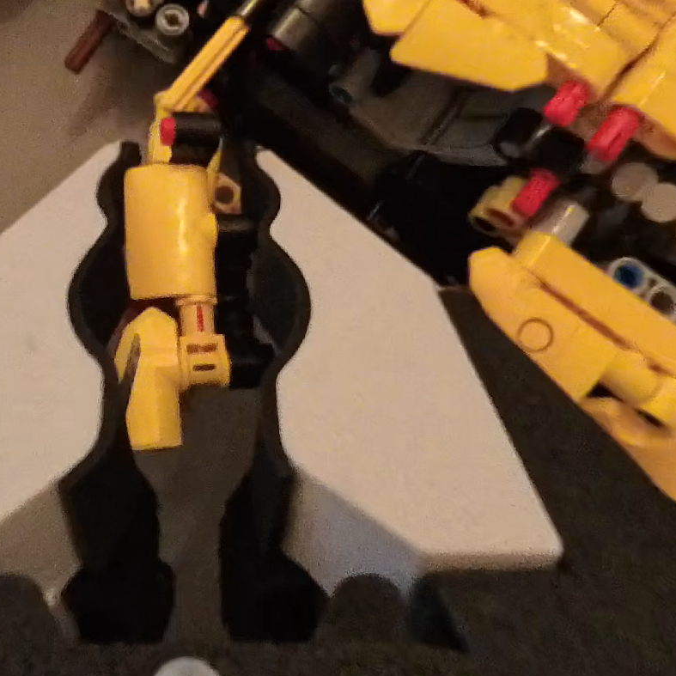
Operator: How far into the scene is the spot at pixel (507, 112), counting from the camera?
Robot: 13.4 cm
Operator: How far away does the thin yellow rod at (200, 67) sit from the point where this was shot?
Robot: 12.5 cm
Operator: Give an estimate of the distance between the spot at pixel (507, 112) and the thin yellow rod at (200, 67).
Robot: 5.9 cm
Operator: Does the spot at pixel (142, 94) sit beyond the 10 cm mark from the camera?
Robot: Yes
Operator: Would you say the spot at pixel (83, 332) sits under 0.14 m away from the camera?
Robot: Yes
